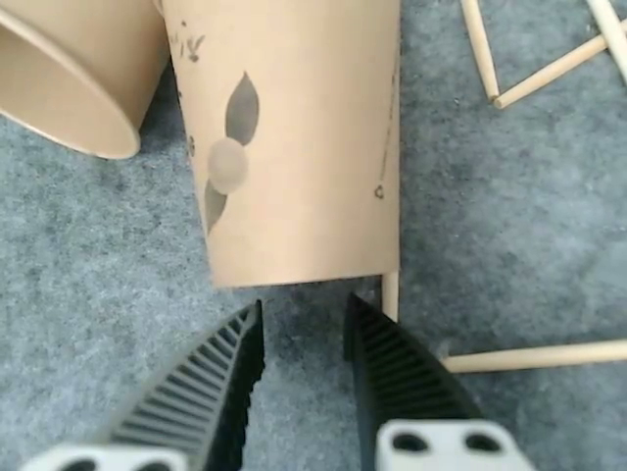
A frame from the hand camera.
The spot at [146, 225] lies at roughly 14.2 centimeters from the camera.
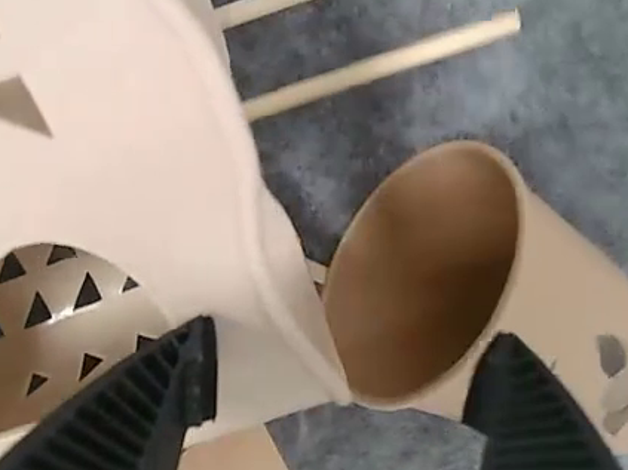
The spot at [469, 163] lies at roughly 19.9 centimeters from the camera.
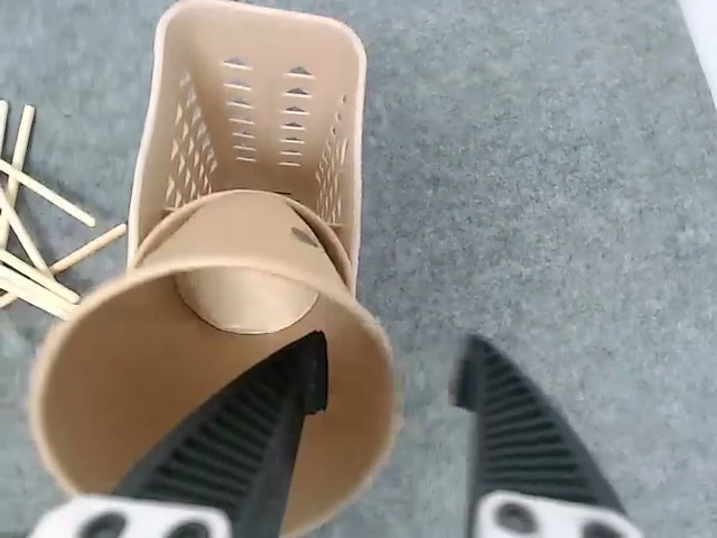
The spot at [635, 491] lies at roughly 34.2 centimeters from the camera.
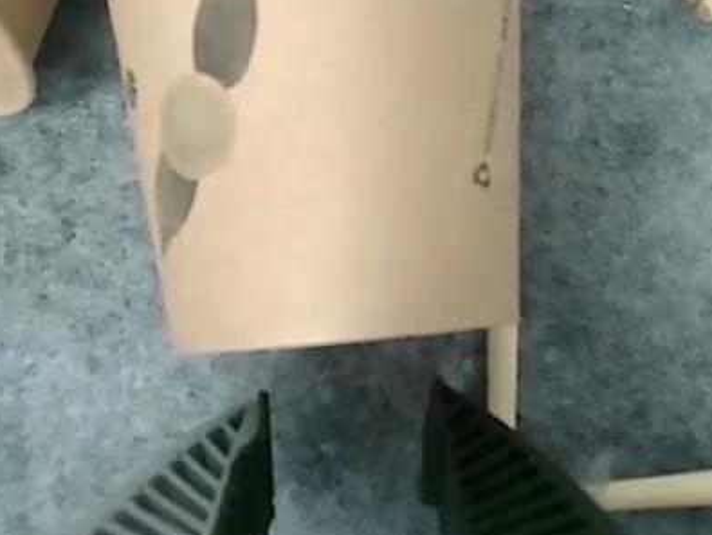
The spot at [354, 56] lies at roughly 8.9 centimeters from the camera.
